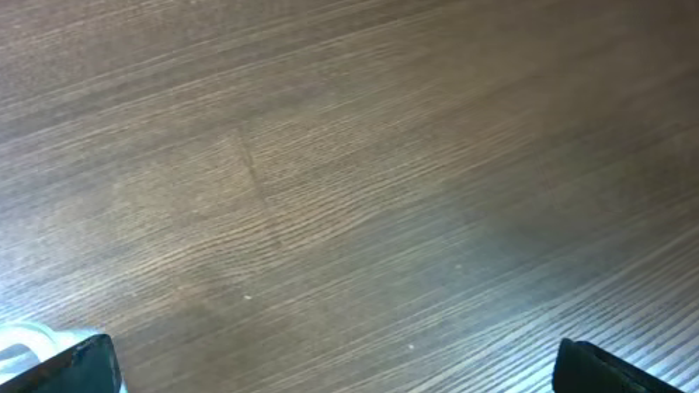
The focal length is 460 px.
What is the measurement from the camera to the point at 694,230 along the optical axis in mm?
381

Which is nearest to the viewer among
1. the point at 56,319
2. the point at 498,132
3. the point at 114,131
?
the point at 56,319

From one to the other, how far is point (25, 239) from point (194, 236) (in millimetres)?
107

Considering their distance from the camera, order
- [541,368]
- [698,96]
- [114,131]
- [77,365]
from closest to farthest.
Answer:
[77,365] < [114,131] < [541,368] < [698,96]

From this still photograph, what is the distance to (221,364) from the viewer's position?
0.994ft

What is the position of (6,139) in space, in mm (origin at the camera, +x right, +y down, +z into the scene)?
(-233, -39, 306)

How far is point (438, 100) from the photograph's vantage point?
36.4cm

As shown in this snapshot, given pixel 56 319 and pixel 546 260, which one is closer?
pixel 56 319

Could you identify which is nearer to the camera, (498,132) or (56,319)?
(56,319)

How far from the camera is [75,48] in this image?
1.062 ft

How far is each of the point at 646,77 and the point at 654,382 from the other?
416 millimetres

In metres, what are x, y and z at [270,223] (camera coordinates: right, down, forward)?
(-0.056, 0.019, 0.324)

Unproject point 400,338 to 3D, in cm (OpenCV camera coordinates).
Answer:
(3.7, 10.1, 32.5)

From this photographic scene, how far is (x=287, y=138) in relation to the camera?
1.107ft

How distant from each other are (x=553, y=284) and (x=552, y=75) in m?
0.17

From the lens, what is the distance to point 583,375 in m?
0.09

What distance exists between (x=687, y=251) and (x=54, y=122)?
19.67 inches

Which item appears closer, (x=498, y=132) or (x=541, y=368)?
(x=541, y=368)

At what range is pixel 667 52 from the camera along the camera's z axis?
1.346 feet

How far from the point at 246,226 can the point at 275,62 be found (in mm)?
127

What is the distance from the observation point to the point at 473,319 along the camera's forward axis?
1.104 ft

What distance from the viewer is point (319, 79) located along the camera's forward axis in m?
0.35

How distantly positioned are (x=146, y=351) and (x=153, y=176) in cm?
11.8
